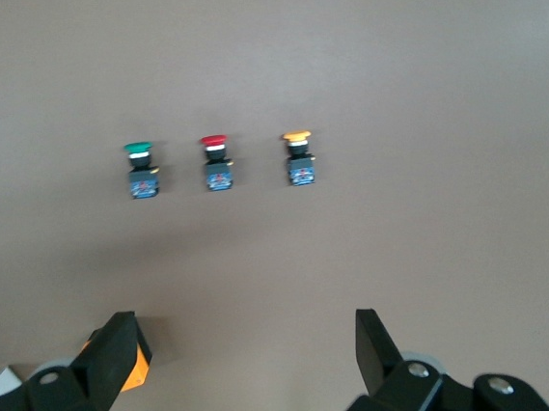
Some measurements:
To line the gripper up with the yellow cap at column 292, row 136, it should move 4.7 cm to the right and 8.0 cm up.
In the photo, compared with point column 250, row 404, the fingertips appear higher.
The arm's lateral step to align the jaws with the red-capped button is 6.1 cm to the left.
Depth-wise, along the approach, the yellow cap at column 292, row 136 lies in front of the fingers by 38.9 cm.
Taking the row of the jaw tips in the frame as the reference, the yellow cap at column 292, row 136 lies above it.
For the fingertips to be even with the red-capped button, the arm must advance 38.1 cm.
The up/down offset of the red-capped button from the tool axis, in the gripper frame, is 7.4 cm up.
